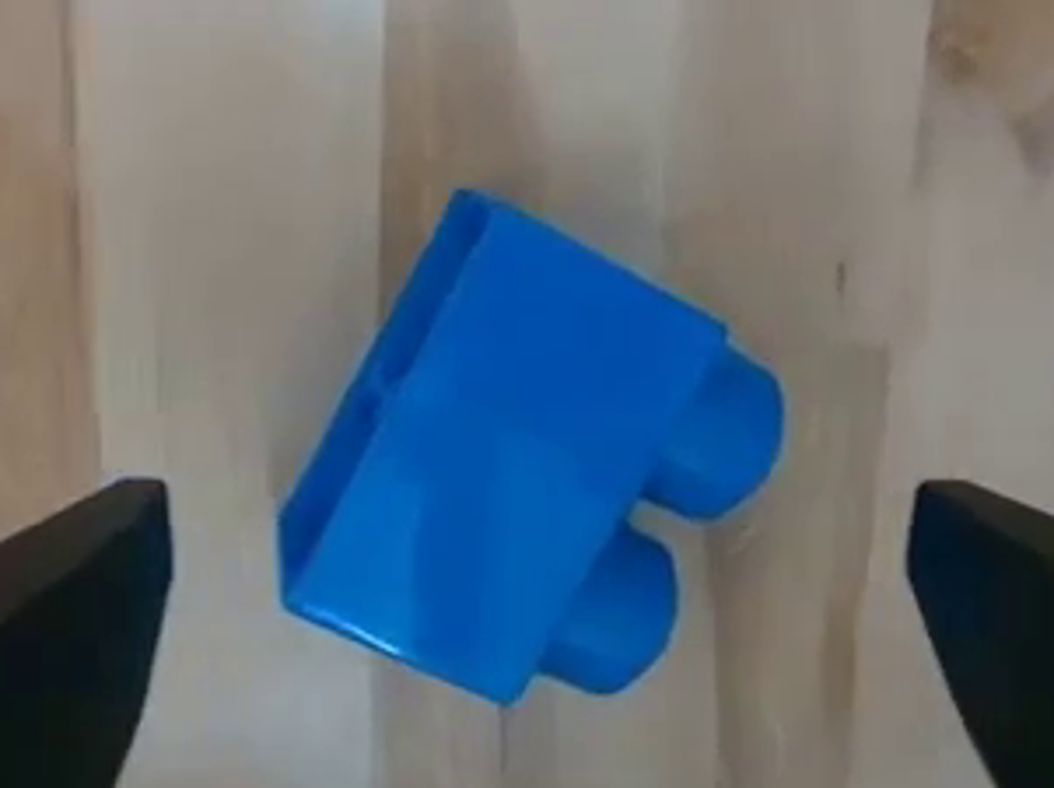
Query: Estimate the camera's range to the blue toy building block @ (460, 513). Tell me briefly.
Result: 15.1 cm or so.
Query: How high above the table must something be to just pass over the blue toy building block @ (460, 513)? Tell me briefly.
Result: Its top is 3.7 cm up.
